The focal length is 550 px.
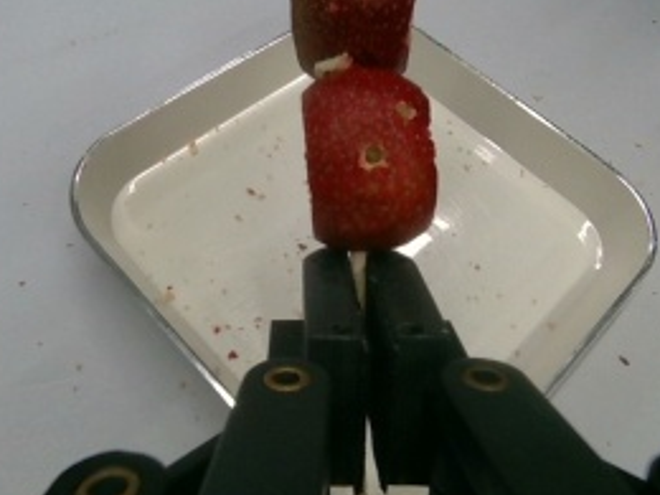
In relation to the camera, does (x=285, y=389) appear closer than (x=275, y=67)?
Yes

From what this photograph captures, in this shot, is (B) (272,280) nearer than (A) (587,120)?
Yes

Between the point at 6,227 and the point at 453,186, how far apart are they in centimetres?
15.5

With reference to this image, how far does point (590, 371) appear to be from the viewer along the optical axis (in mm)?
178

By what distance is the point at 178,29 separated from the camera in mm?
233

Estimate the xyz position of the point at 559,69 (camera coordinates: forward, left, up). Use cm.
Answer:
(25.2, -10.1, 7.9)

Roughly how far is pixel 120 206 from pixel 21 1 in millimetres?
121

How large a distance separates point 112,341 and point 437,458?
0.12 metres

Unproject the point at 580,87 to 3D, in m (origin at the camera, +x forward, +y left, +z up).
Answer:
(0.248, -0.108, 0.070)

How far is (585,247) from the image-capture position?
0.20m

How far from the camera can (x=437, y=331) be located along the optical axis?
0.247 ft

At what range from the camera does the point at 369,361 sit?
82mm

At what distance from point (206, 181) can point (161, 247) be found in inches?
1.19

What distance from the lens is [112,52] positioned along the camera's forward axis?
22.2 cm

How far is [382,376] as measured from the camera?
7.8 cm

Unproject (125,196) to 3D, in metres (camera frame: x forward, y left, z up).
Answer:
(0.185, 0.070, 0.017)

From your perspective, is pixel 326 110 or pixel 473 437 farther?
pixel 326 110

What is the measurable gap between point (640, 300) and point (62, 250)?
0.642 feet

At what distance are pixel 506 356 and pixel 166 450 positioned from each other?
105 millimetres

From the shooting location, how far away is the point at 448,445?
6.7cm

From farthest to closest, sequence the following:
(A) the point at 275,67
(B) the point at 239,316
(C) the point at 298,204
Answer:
(A) the point at 275,67 → (C) the point at 298,204 → (B) the point at 239,316

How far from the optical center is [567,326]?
181mm

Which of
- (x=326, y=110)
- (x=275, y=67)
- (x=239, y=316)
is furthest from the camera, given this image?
(x=275, y=67)
